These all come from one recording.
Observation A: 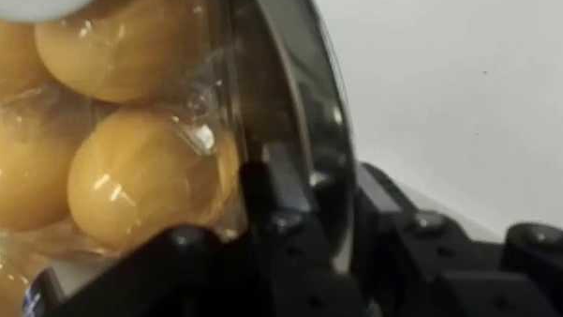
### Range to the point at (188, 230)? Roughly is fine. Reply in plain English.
From where the picture was taken, the point at (188, 230) is about 5 inches away.

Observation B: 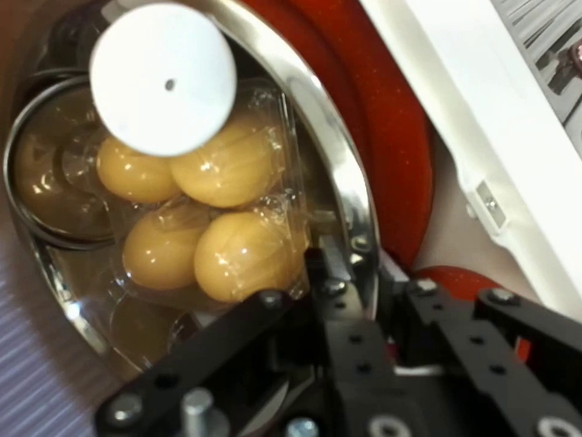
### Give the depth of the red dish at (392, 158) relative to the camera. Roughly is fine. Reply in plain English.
The distance from the camera to the red dish at (392, 158) is 8 inches.

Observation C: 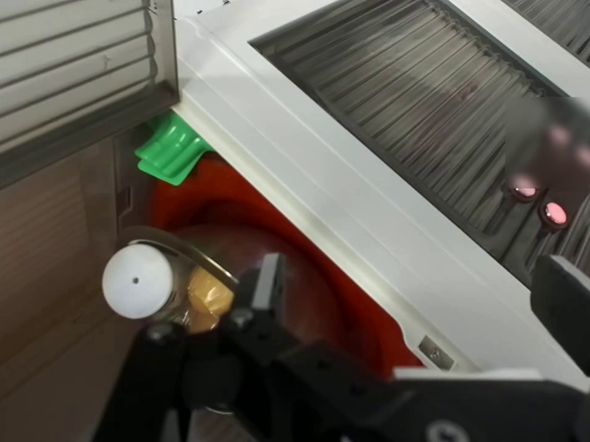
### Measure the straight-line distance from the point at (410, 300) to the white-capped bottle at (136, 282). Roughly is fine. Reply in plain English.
In the real scene, the point at (410, 300) and the white-capped bottle at (136, 282) are separated by 7 inches, point to point.

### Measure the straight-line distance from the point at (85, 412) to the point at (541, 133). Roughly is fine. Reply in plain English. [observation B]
The Euclidean distance from the point at (85, 412) to the point at (541, 133) measures 13 inches.

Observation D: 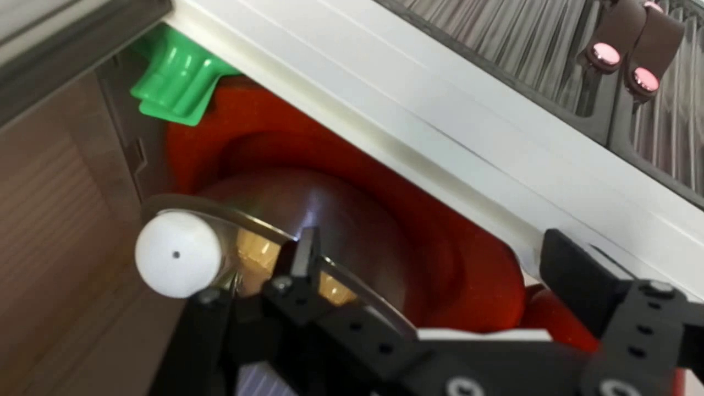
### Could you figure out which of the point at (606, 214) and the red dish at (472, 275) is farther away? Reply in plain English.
Measured from the camera, the farther of the point at (606, 214) and the red dish at (472, 275) is the red dish at (472, 275).

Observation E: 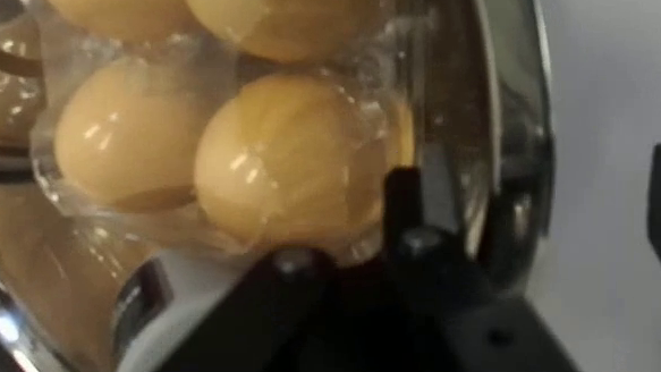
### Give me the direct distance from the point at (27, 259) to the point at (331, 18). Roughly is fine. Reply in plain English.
Straight-line distance, the point at (27, 259) to the point at (331, 18): 5 inches.

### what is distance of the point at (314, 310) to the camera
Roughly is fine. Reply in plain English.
The camera sees the point at (314, 310) at a depth of 4 inches.

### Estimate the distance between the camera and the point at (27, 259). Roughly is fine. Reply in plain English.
From the lens, the point at (27, 259) is about 10 inches away.

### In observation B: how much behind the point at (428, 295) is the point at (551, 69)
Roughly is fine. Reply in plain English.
The distance from the camera to the point at (551, 69) minus the distance to the point at (428, 295) comes out to 4 inches.

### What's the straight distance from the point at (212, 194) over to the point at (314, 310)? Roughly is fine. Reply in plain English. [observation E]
A string stretched from the point at (212, 194) to the point at (314, 310) would measure 3 inches.

